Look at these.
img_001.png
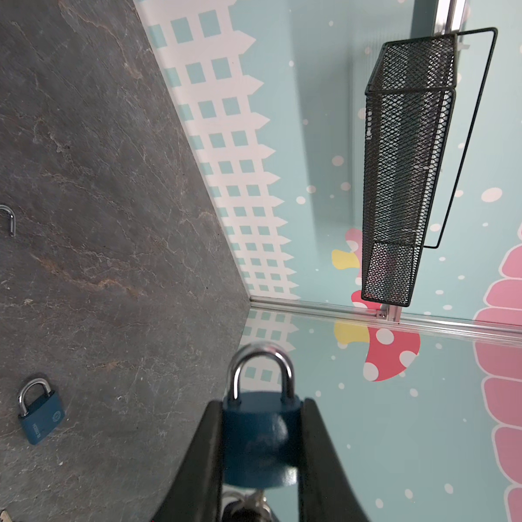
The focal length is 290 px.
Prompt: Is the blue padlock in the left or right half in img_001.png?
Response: Left.

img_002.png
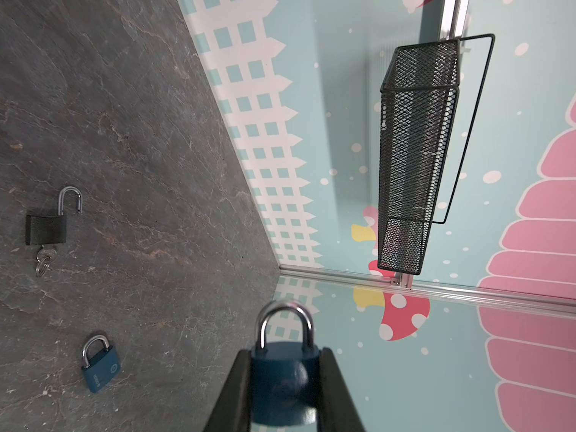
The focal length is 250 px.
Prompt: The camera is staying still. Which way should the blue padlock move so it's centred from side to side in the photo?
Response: Right.

